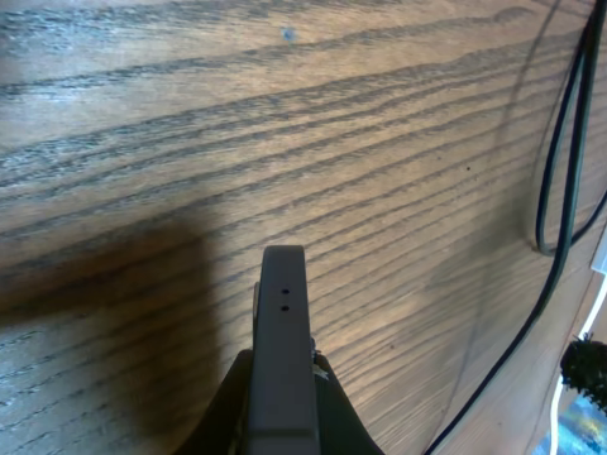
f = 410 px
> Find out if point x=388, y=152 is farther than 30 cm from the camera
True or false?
False.
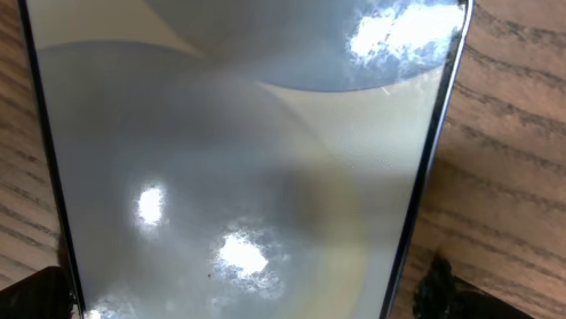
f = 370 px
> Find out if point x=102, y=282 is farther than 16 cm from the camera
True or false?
False.
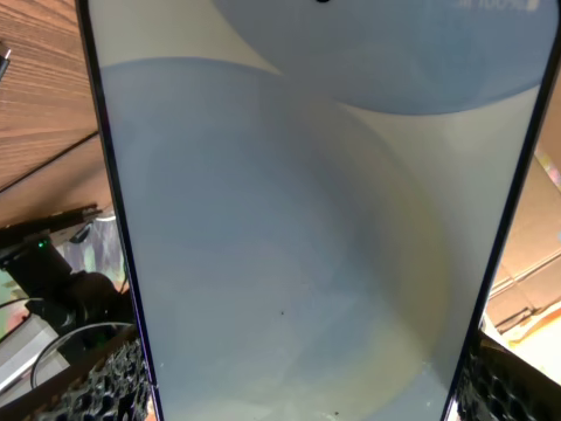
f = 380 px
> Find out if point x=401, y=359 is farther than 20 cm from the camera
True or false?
False.
